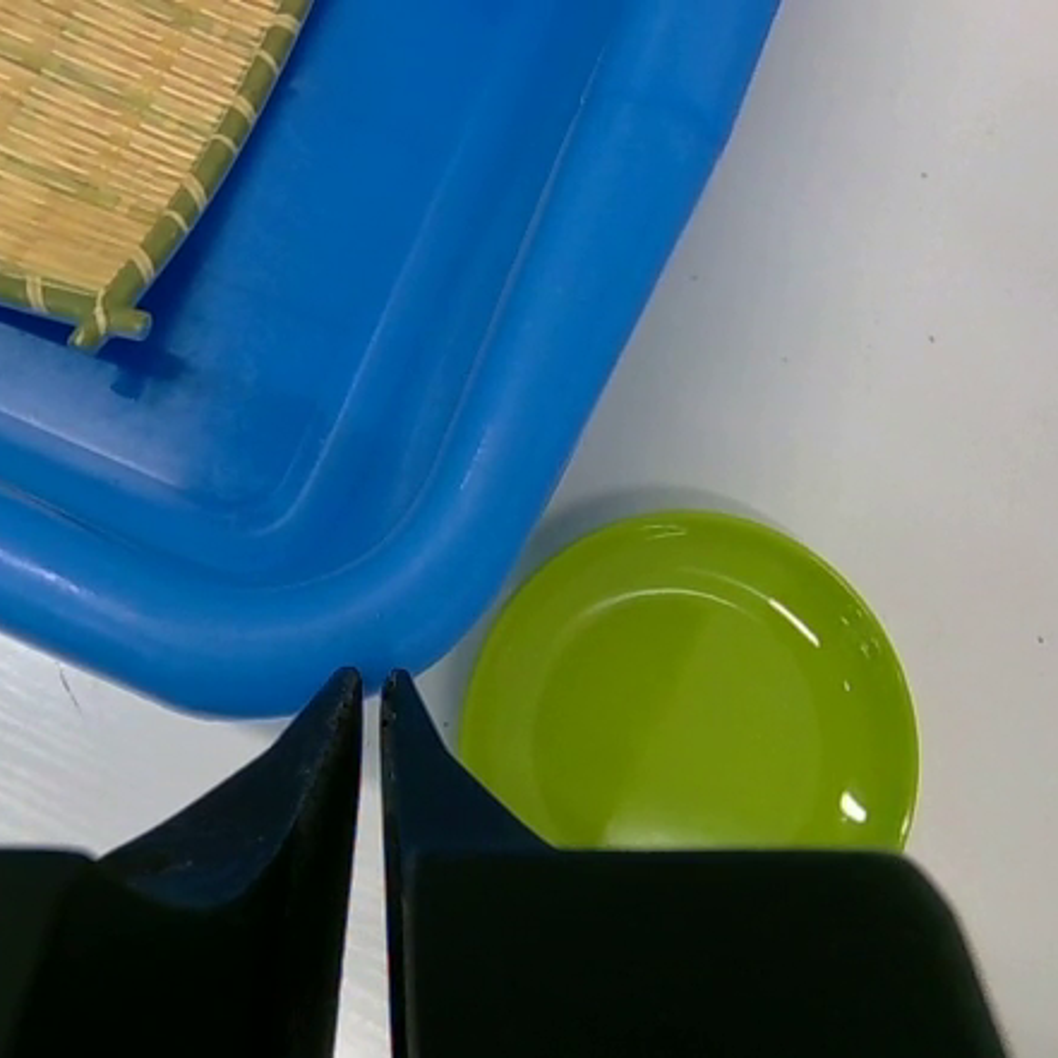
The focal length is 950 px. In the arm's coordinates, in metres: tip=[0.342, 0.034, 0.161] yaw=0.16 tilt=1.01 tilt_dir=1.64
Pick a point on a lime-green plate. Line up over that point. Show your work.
Lime-green plate: pixel (687, 684)
Spot straight below the gripper: (326, 694)
Offset right in the image ≈ 0.118 m
Offset up in the image ≈ 0.003 m
Image right, in the arm's axes = (cos(yaw), sin(yaw)) = (cos(0.16), sin(0.16)) = (0.987, 0.159)
Image up, in the arm's axes = (-sin(yaw), cos(yaw)) = (-0.159, 0.987)
Move = offset right × image right + offset up × image up = 0.118 × (0.987, 0.159) + 0.003 × (-0.159, 0.987) = (0.116, 0.022) m
Target = tip + move = (0.342, 0.034) + (0.116, 0.022) = (0.458, 0.056) m
Distance to move = √(0.116² + 0.022²) = 0.118 m
Lined up already (within 0.02 m)? 0.118 ≥ 0.02, so no
